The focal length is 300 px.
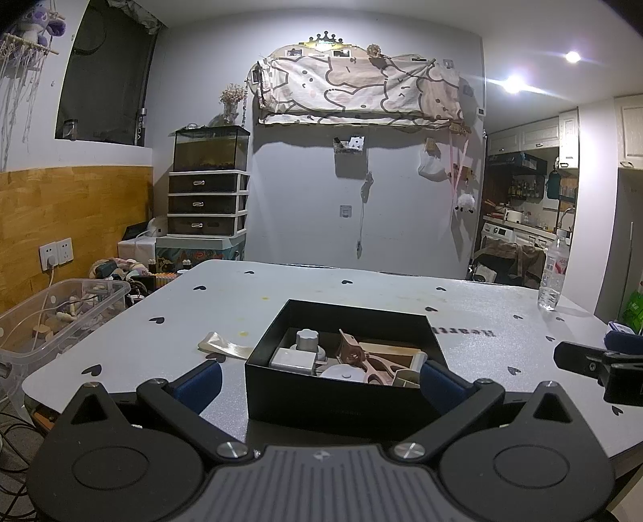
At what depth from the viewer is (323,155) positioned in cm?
130.3

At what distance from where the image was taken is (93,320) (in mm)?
468

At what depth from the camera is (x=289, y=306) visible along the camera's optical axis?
0.423m

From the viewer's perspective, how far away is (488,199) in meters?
3.205

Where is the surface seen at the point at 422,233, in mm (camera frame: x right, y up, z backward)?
(502, 295, -1394)

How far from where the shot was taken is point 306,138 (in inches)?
50.21

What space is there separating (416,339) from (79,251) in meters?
1.220

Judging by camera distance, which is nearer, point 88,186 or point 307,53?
point 88,186

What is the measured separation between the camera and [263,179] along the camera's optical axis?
135.9cm

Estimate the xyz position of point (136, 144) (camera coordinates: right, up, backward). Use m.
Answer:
(-0.984, 0.793, -1.230)

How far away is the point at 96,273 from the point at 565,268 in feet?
5.069

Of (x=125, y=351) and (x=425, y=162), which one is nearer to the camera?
(x=125, y=351)

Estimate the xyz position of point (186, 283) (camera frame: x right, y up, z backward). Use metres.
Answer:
(-0.318, 0.023, -0.663)

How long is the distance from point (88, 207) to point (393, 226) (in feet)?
4.544

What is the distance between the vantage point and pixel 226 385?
33.3cm

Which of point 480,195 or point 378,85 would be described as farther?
point 480,195

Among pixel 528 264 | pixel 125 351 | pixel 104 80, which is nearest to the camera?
pixel 125 351

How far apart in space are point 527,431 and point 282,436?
255 millimetres

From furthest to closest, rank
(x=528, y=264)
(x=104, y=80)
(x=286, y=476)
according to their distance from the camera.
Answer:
(x=528, y=264) > (x=104, y=80) > (x=286, y=476)

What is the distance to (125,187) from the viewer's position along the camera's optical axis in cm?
114.2

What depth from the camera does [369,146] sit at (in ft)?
4.179

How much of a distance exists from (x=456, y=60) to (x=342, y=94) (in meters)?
0.663

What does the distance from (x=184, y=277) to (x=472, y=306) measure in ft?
2.351
